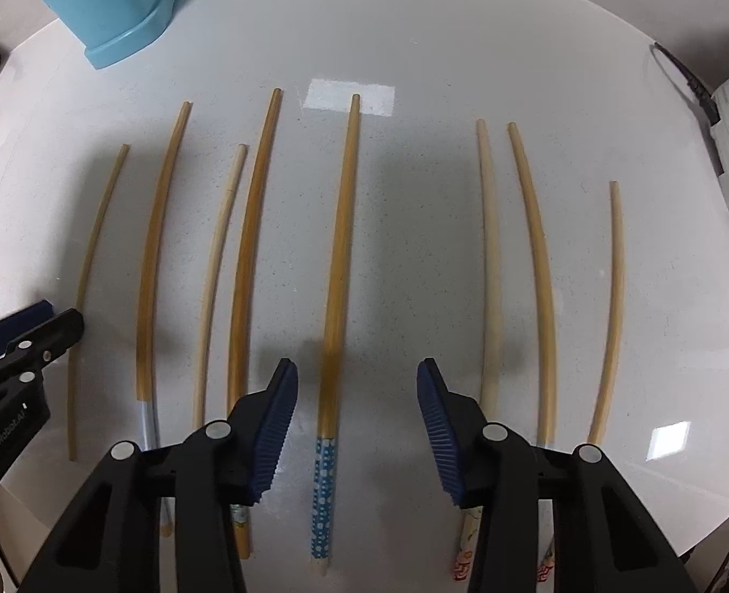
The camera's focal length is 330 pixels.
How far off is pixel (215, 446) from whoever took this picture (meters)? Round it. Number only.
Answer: 0.07
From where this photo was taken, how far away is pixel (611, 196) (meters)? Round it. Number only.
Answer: 0.15
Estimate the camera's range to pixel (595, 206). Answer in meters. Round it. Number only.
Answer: 0.15
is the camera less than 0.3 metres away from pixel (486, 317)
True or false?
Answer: True.
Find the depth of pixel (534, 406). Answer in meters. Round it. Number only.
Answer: 0.13
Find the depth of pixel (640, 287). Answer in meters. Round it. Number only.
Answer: 0.14
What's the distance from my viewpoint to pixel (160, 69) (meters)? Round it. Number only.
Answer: 0.15
